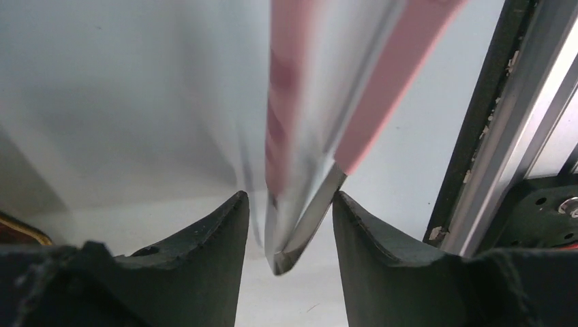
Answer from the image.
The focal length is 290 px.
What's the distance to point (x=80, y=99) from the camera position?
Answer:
approx. 12.1 cm
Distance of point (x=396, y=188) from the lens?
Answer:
approx. 17.3 cm
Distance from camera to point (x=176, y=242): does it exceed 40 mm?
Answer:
yep
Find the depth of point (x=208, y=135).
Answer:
approx. 13.8 cm
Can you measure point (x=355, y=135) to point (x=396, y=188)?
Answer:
approx. 4.9 cm
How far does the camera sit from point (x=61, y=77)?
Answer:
approx. 11.5 cm
